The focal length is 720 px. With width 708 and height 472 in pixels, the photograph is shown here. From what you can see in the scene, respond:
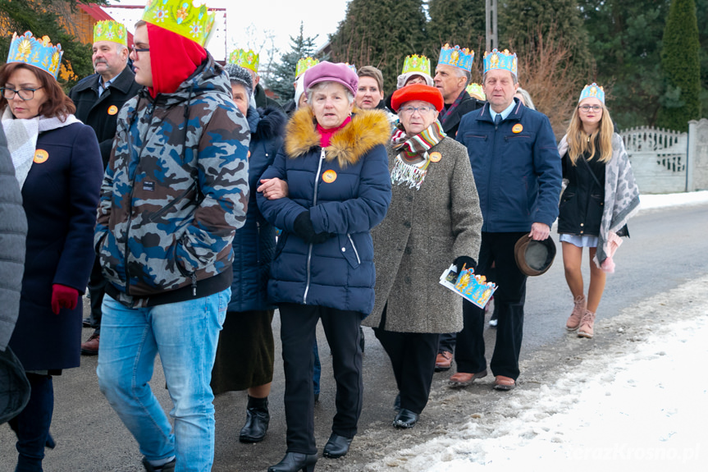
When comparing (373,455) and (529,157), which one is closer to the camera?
(373,455)

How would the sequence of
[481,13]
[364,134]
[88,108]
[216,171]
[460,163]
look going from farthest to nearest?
[481,13]
[88,108]
[460,163]
[364,134]
[216,171]

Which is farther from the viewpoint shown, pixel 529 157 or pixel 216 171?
pixel 529 157

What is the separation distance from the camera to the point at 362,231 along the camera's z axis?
12.3ft

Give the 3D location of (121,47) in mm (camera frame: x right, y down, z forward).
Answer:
(-1894, -1539, 5902)

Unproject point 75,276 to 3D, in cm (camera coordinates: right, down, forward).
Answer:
(-130, 19, 338)

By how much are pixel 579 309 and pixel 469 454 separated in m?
3.31

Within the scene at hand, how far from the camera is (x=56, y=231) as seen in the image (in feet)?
11.4

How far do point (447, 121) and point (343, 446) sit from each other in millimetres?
2994

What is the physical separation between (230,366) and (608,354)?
3.13m

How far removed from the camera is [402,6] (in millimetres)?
27453

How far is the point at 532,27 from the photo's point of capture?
1036 inches

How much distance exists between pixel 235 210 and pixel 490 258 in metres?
2.77

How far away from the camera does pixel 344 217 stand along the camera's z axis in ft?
11.7

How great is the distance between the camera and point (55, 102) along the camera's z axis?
3.60 metres

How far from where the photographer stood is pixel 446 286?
13.8 ft

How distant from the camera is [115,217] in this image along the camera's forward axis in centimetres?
297

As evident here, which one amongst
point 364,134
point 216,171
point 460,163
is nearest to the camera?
point 216,171

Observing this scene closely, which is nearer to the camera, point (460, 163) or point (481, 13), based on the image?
point (460, 163)

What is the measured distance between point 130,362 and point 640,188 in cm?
2519

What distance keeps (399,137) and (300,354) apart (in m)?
1.58

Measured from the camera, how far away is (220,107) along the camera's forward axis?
2.89m

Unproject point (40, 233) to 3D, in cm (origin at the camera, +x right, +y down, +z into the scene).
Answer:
(-148, -1, 342)
